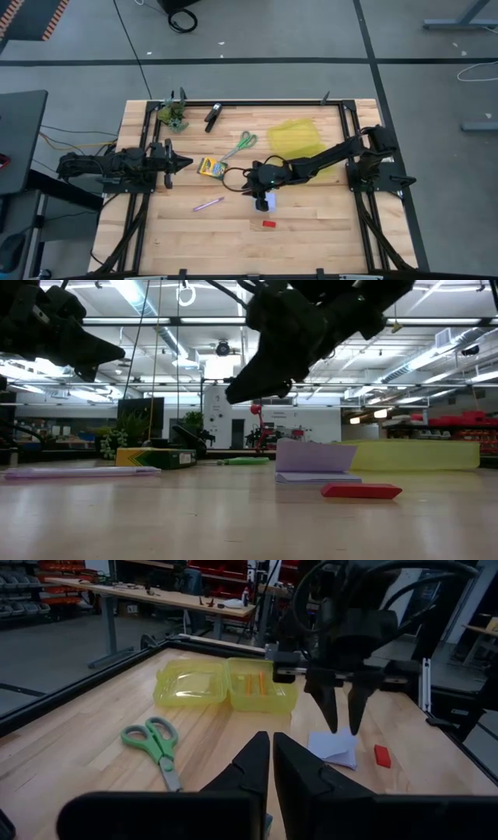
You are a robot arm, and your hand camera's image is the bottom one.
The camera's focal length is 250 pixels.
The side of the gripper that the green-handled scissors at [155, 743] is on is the left.
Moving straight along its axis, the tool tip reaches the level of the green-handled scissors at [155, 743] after 236 mm.
